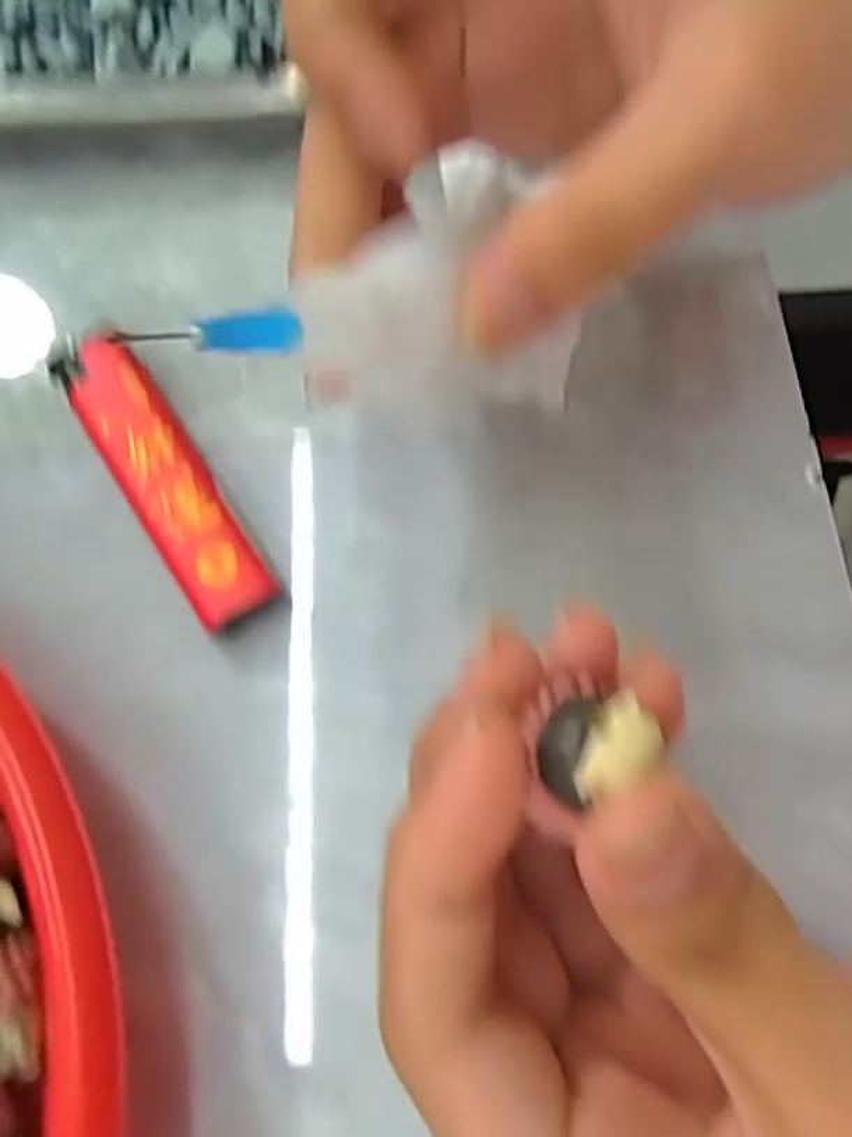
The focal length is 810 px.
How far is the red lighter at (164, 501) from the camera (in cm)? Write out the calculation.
Edge pixels: (79, 341), (248, 615)
True size ≈ 7.1 cm
Apparent size = √((248 − 79)² + (615 − 341)²) = 322 px
Distance from the camera = focal length × true size / apparent size = 810 × 7.1 / 322 = 17.9 cm
